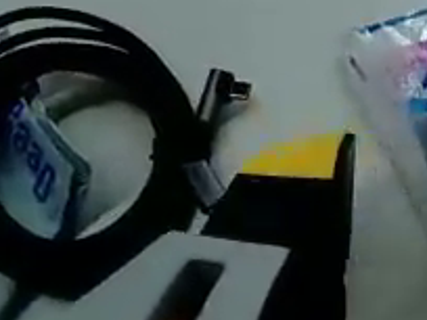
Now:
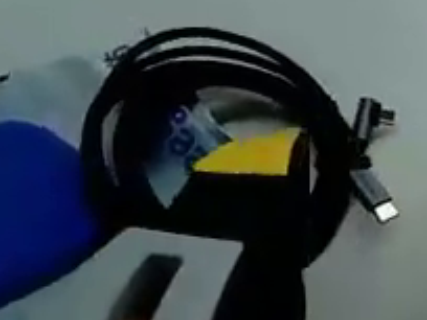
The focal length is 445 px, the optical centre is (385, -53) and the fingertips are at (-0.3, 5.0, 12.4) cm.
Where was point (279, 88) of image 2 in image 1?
[120, 68]
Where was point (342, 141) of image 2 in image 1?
[182, 125]
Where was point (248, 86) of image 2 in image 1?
[89, 69]
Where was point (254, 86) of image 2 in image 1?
[95, 68]
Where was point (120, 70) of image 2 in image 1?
out of view
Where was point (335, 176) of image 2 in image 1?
[170, 170]
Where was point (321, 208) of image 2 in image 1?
[156, 205]
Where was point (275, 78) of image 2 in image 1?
[110, 55]
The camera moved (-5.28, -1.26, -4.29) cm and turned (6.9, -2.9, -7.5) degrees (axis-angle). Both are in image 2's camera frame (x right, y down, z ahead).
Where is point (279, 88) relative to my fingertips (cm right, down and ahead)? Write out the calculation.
Same point in image 1: (120, 68)
Lens distortion: too large to triangulate
Depth by eye: about 18.1 cm
Right of the camera: about -4.6 cm
Down from the camera: about 6.1 cm
From the fingertips = (right, down, depth) - fingertips = (-4.6, 6.1, 18.1) - (-0.3, 5.0, 12.4) = (-4.3, 1.1, 5.7) cm
Between the fingers? no
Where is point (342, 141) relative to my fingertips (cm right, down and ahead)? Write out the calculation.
Same point in image 1: (182, 125)
Lens distortion: too large to triangulate
Depth by eye: about 17.1 cm
Right of the camera: about -1.8 cm
Down from the camera: about 8.0 cm
From the fingertips = (right, down, depth) - fingertips = (-1.8, 8.0, 17.1) - (-0.3, 5.0, 12.4) = (-1.5, 3.0, 4.7) cm
Between the fingers? no
